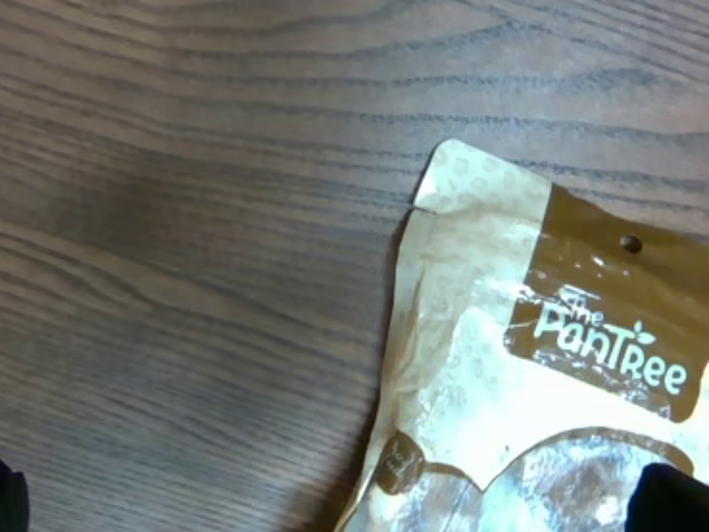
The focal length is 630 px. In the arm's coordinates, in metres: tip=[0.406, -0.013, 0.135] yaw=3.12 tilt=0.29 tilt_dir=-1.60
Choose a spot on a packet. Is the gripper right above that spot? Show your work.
Packet: pixel (596, 348)
Where the gripper would land: (313, 300)
Offset right in the image ≈ 0.096 m
Offset up in the image ≈ -0.010 m
Image right, in the arm's axes = (cos(yaw), sin(yaw)) = (cos(3.12), sin(3.12)) = (-1.000, 0.022)
Image up, in the arm's axes = (-sin(yaw), cos(yaw)) = (-0.022, -1.000)
Move = offset right × image right + offset up × image up = 0.096 × (-1.000, 0.022) + (-0.010) × (-0.022, -1.000) = (-0.096, 0.012) m
New position = tip + move = (0.406, -0.013) + (-0.096, 0.012) = (0.310, -0.001) m
Length of the move = √((-0.096)² + 0.012²) = 0.097 m
Lined up (within 0.02 m)? 0.097 ≥ 0.02, so no
